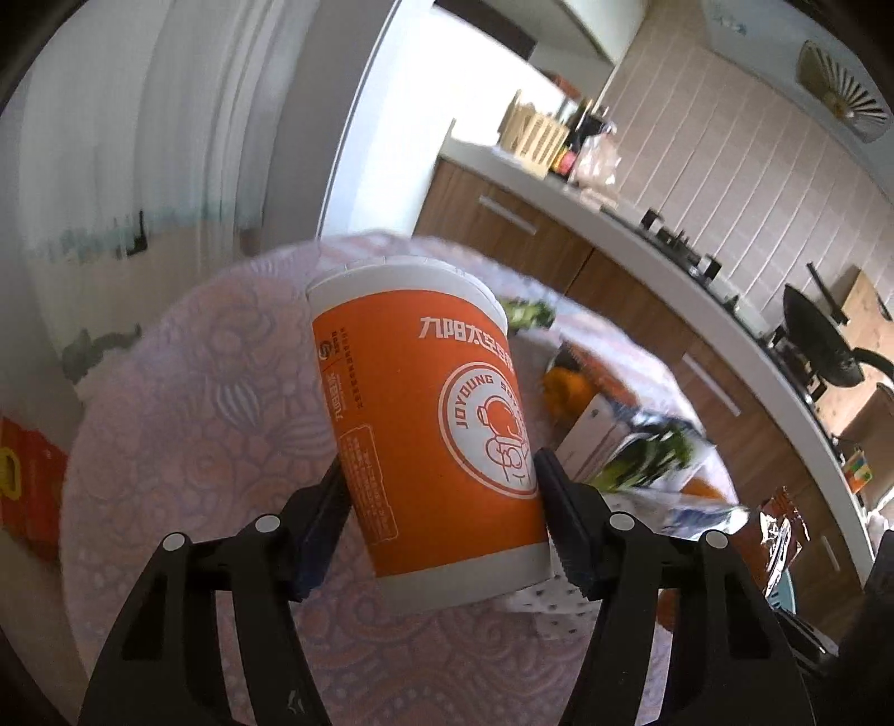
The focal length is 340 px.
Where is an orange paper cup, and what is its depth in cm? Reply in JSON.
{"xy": [431, 425], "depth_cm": 9.5}
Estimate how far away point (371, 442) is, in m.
0.10
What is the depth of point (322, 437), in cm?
16.6
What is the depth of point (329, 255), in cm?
27.2
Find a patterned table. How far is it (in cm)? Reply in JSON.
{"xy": [196, 363], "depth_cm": 15.8}
